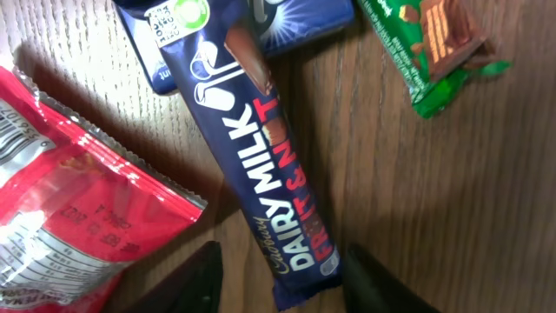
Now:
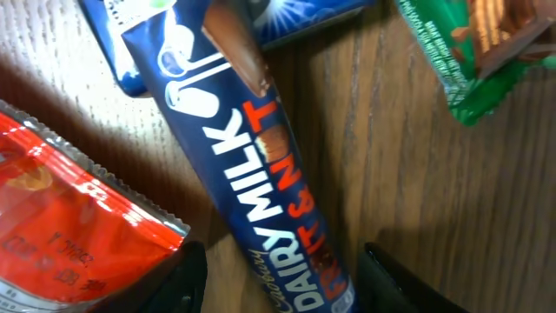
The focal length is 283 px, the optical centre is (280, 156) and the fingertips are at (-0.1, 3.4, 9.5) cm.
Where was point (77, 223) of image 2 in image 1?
[117, 197]
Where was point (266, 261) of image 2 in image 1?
[268, 226]
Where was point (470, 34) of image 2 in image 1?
[424, 48]
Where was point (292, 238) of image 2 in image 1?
[289, 207]
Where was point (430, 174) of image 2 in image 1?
[400, 159]
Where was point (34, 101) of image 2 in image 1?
[70, 99]
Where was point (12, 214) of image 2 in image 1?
[66, 190]
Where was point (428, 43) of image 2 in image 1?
[395, 54]
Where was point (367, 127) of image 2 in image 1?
[348, 121]
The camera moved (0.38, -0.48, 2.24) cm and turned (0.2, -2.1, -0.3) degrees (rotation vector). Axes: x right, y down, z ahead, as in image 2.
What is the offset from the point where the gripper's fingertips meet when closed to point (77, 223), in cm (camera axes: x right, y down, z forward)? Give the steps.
In image 1: (117, 197)
Lens distortion: small
With the camera's turn undone = (117, 197) rotated by (-0.2, 2.1, 0.3) degrees = (130, 196)
Disparity in x = 130 − 77 = 53 px
Pixels from centre = 130 − 280 = -150 px
Depth = (focal length × move right − pixels from centre × move ahead) ÷ disparity = (283 × 0.38 − (-150) × 2.24) ÷ 53 = (107.54 − (-336)) ÷ 53 = 443.54 ÷ 53 = 8.4 cm
Right of the camera = (x − centre x) × depth ÷ focal length = (77 − 280) × 8.4 ÷ 283 = -6.0 cm
Down from the camera = (y − centre y) × depth ÷ focal length = (223 − 156) × 8.4 ÷ 283 = 2.0 cm
From the fingertips = (right, down, depth) − fingertips = (-6.0, 2.0, 8.4) − (-0.1, 3.4, 9.5) = (-5.9, -1.4, -1.1) cm
Between the fingers? no
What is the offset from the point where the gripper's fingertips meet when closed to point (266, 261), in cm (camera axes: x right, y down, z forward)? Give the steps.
In image 1: (268, 226)
Lens distortion: small
With the camera's turn undone = (268, 226) rotated by (-0.2, 2.1, 0.3) degrees = (278, 227)
Disparity in y = 227 − 261 = -34 px
Pixels from centre = 227 − 156 = 71 px
Depth = (focal length × move down − pixels from centre × move ahead) ÷ disparity = (283 × (-0.48) − 71 × 2.24) ÷ (-34) = (-135.84 − 159.04) ÷ (-34) = -294.88 ÷ (-34) = 8.7 cm
Right of the camera = (x − centre x) × depth ÷ focal length = (266 − 280) × 8.7 ÷ 283 = -0.4 cm
Down from the camera = (y − centre y) × depth ÷ focal length = (261 − 156) × 8.7 ÷ 283 = 3.2 cm
From the fingertips = (right, down, depth) − fingertips = (-0.4, 3.2, 8.7) − (-0.1, 3.4, 9.5) = (-0.3, -0.2, -0.8) cm
Between the fingers? yes
